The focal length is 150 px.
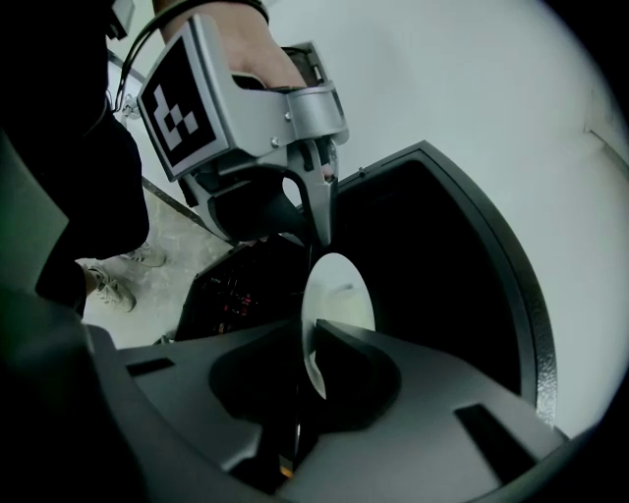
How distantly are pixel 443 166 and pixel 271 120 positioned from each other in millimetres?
183

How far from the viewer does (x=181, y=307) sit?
0.592 m

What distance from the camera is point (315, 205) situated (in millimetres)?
119

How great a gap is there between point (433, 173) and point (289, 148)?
6.16 inches

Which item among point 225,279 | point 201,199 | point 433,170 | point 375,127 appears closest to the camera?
point 201,199

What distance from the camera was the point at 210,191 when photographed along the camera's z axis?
0.256 ft

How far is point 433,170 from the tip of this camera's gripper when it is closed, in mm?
203

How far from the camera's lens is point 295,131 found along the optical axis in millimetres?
70

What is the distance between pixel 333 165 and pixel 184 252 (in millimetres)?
935

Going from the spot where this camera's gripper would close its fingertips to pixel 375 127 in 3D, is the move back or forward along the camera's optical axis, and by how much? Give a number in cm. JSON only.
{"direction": "forward", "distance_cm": 25.5}

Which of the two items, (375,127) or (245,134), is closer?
(245,134)

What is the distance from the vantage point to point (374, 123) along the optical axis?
35.3 cm

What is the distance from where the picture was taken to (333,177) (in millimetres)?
117

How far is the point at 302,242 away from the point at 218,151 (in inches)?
4.57

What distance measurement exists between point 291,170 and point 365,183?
139mm

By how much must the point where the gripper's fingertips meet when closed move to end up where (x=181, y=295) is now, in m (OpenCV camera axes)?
(-0.697, 0.190, 0.504)

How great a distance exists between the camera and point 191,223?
741mm

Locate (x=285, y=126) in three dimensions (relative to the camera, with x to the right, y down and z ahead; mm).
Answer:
(-15, -64, 63)

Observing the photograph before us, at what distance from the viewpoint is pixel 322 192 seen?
11.2cm

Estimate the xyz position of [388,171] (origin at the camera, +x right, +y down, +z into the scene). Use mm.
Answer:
(102, -108, 179)

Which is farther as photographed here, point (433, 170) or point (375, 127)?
point (375, 127)

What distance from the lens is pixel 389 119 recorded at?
1.097 feet

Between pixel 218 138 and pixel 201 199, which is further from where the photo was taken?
pixel 201 199

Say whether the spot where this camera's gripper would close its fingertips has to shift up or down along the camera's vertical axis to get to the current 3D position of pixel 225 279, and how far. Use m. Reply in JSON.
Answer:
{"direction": "down", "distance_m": 0.073}

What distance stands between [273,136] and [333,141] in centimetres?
6.9

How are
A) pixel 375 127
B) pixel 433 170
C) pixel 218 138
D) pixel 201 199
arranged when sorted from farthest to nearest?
pixel 375 127 > pixel 433 170 > pixel 201 199 > pixel 218 138

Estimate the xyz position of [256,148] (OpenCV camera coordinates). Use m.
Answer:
(-0.023, -0.040, 0.050)
